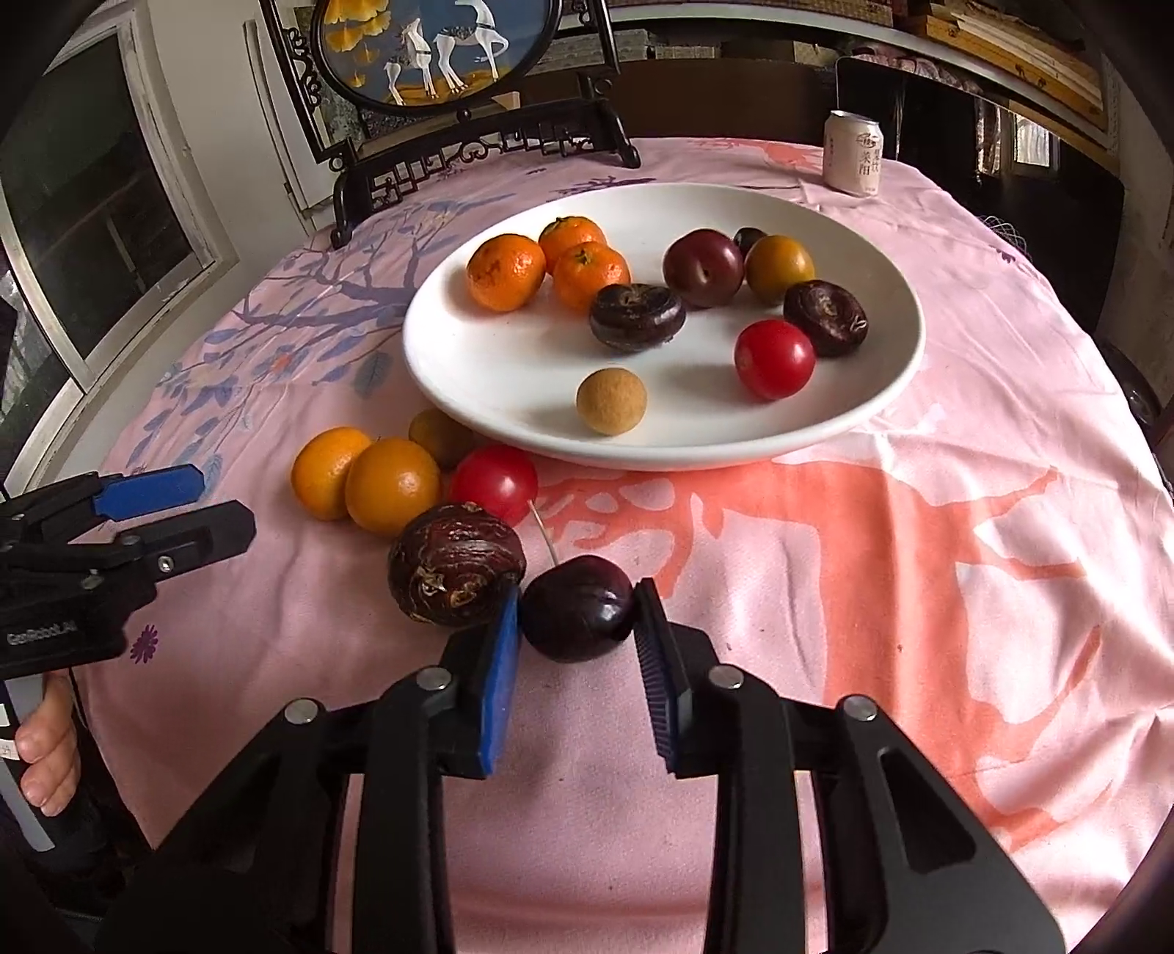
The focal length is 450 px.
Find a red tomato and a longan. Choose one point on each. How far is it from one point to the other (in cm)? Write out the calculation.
Red tomato: pixel (773, 358), depth ≈ 14.8 cm
Longan: pixel (610, 400), depth ≈ 15.7 cm
Gap in the image plane ≈ 6.1 cm
Depth gap = 15.7 - 14.8 = 0.9 cm
Total distance = √(gap in the image plane² + depth gap²) = √(6.1² + 0.9²) = 6.2 cm
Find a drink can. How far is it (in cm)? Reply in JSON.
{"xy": [851, 152], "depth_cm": 29.5}
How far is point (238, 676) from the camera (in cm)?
13.0
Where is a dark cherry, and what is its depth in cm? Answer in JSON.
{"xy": [579, 618], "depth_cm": 10.8}
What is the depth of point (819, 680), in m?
0.107
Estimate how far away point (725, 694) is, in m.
0.071
